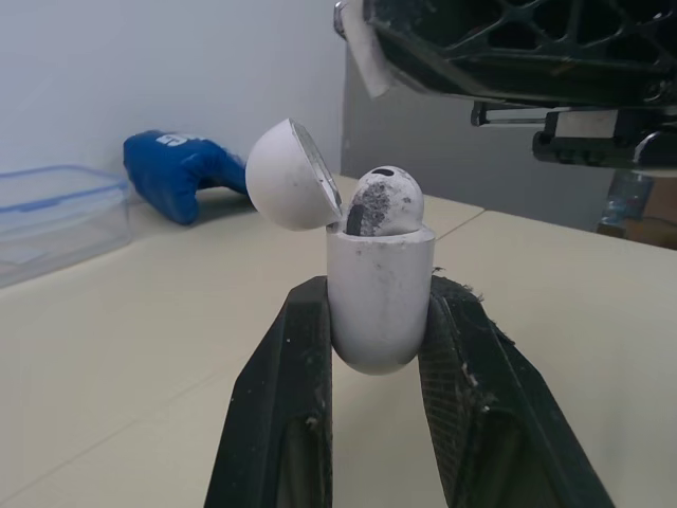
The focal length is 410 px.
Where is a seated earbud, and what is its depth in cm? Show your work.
Location: (383, 201)
Edges: (350, 201), (423, 201)
Size in pixels = 423 − 350 = 73 px
Real size ≈ 1.3 cm
Depth = focal length × real size ÷ size in pixels = 410 × 1.3 ÷ 73 = 7.3 cm
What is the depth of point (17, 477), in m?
0.192
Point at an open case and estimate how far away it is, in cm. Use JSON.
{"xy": [379, 290], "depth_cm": 7.4}
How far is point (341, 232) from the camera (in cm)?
7.6
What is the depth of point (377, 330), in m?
0.076
